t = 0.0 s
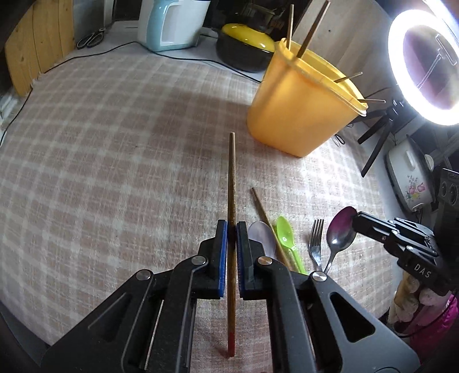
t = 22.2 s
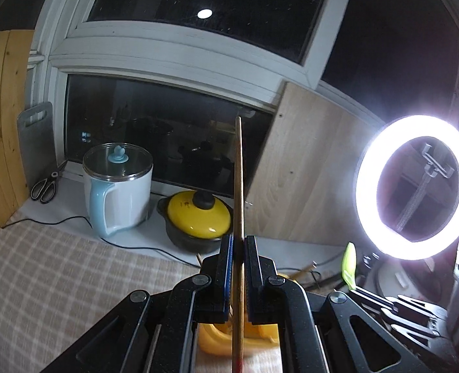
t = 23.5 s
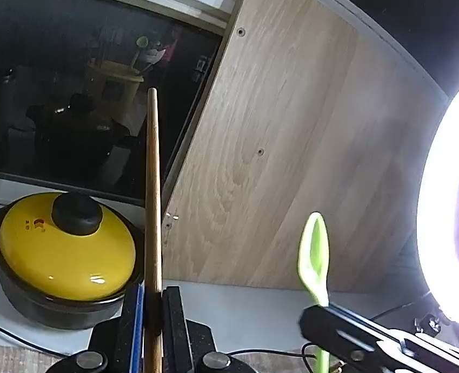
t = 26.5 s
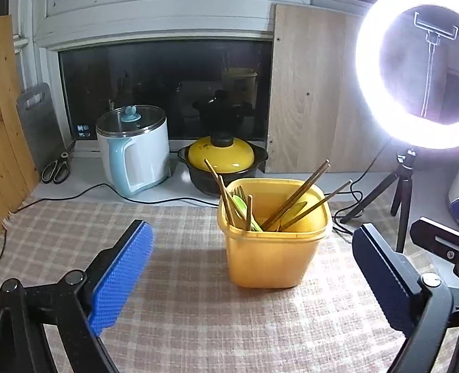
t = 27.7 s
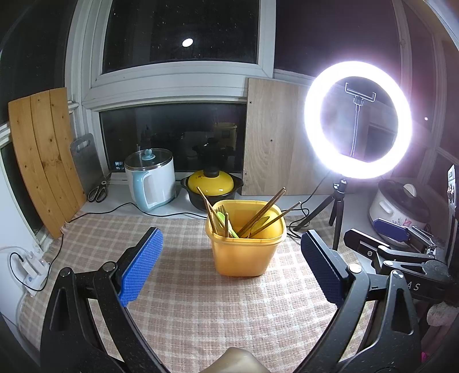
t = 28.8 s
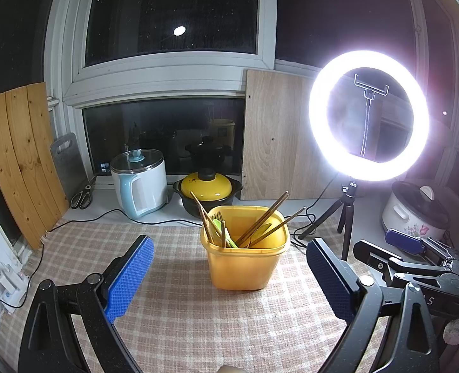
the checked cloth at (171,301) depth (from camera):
0.317 meters
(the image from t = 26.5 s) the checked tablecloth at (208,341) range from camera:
0.308 meters
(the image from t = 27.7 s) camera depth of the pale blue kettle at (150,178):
0.481 meters
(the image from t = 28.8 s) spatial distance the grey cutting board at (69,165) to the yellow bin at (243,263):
0.668 meters
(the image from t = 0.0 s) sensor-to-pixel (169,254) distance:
0.155 meters
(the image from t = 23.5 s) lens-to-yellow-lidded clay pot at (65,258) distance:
0.262 meters
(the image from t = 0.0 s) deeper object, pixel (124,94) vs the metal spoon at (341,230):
pixel (124,94)
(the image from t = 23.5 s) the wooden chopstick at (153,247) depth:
0.125 meters
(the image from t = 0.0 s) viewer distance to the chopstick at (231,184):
0.139 meters
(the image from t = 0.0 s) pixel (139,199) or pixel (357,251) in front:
pixel (139,199)
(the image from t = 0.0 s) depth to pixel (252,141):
0.257 meters
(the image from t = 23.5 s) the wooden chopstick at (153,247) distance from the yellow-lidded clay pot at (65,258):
0.182 meters
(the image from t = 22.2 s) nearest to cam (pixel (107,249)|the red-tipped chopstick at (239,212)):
the red-tipped chopstick at (239,212)
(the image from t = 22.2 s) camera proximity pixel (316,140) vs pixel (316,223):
pixel (316,140)
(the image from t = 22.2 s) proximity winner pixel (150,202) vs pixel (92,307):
pixel (92,307)
